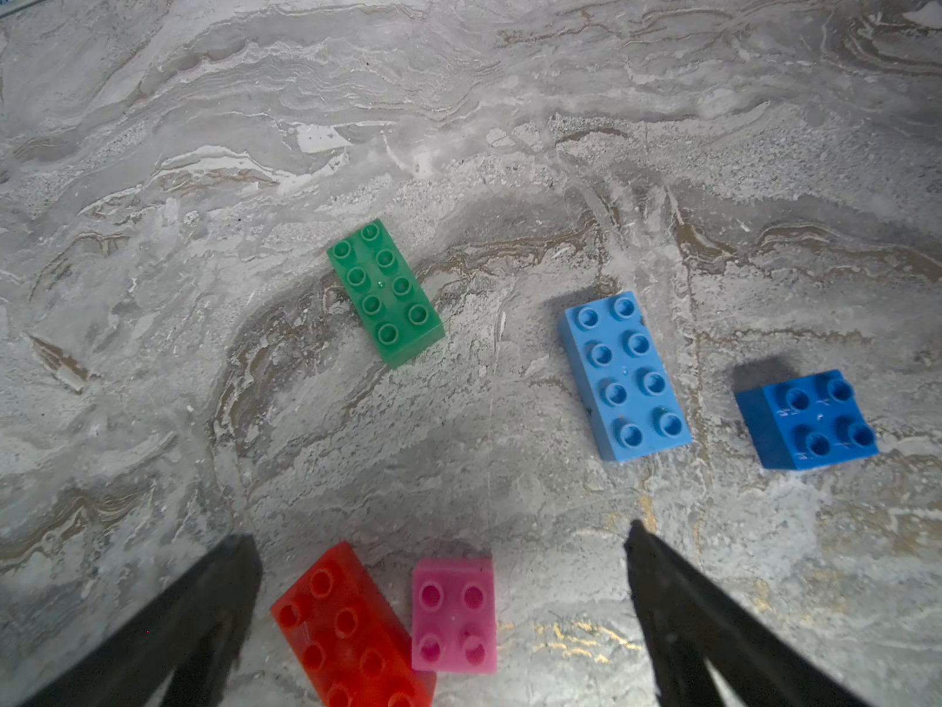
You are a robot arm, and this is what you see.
Operator: For alignment with the loose red brick at (345, 630), would you move the gripper left or right? Format: JSON
Robot: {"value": "left"}
Operator: Robot, how far forward along the gripper's axis is the loose red brick at (345, 630) from your fingertips in cm? Format: JSON
Robot: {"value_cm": 2.4}
